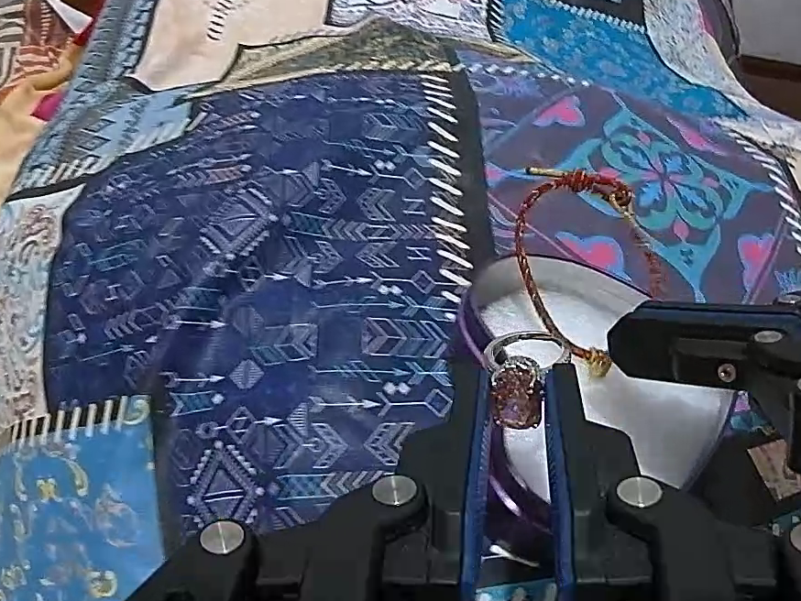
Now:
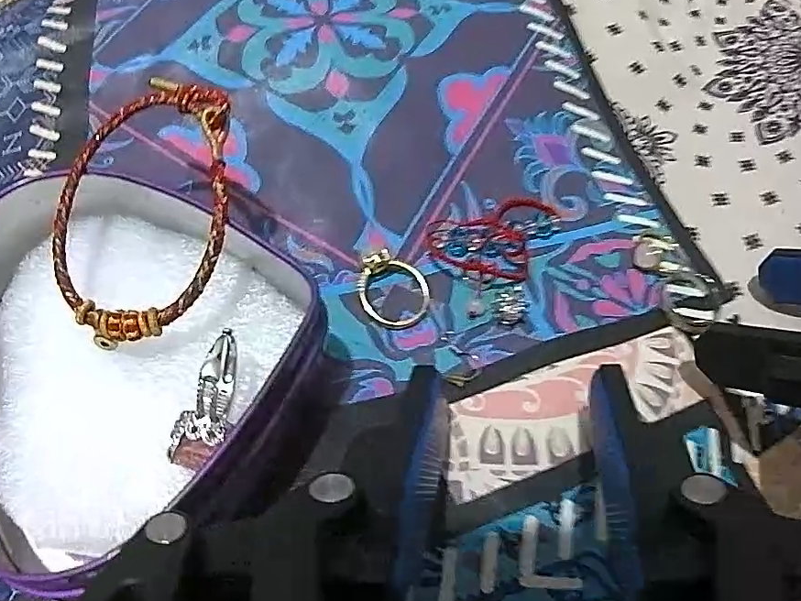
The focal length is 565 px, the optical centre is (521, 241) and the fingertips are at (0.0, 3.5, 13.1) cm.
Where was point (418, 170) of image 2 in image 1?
[730, 298]
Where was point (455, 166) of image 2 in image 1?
[749, 299]
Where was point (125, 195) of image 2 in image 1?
[570, 277]
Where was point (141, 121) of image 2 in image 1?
[535, 219]
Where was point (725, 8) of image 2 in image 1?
out of view
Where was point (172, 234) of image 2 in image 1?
[609, 312]
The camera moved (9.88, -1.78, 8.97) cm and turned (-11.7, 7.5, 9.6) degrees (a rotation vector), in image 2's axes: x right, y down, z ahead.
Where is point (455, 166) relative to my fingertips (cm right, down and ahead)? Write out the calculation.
In image 1: (749, 299)
Lens distortion: too large to triangulate
Depth by eye ≈ 18.5 cm
Right of the camera = (x − centre x) × depth / focal length = (455 − 521) × 18.5 / 565 = -2.2 cm
Down from the camera = (y − centre y) × depth / focal length = (166 − 241) × 18.5 / 565 = -2.5 cm
Offset = (right, down, depth) − fingertips = (-2.2, -2.5, 18.5) − (0.0, 3.5, 13.1) = (-2.2, -6.0, 5.4) cm
Between the fingers? no
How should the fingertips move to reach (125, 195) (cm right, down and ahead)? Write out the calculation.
In image 1: (570, 277)
Lens distortion: too large to triangulate
Depth by eye ≈ 11.4 cm
Right of the camera ≈ -9.8 cm
Down from the camera ≈ -1.1 cm
Offset = (right, down, depth) − fingertips = (-9.8, -1.1, 11.4) − (0.0, 3.5, 13.1) = (-9.8, -4.6, -1.7) cm
Between the fingers? no
